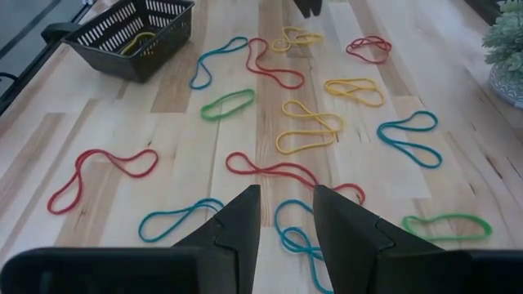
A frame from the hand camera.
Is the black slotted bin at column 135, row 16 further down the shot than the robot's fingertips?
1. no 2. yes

1

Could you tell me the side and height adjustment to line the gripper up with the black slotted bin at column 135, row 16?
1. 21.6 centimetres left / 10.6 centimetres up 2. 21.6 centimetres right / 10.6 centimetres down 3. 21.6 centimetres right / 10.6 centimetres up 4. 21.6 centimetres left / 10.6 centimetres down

1

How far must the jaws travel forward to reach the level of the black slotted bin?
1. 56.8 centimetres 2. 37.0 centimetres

2

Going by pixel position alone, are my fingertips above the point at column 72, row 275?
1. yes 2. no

1

